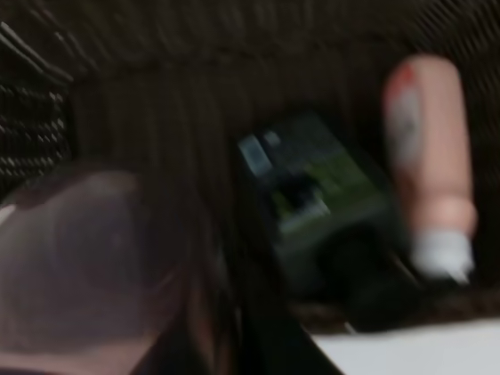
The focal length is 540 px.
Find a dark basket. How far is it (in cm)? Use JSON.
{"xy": [11, 107], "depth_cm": 32.6}
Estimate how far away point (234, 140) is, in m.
0.348
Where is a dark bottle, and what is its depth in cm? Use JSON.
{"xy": [308, 192], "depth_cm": 26.7}
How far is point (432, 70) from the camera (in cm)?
28.0
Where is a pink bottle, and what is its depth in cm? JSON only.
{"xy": [428, 167], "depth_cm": 26.0}
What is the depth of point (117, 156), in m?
0.353
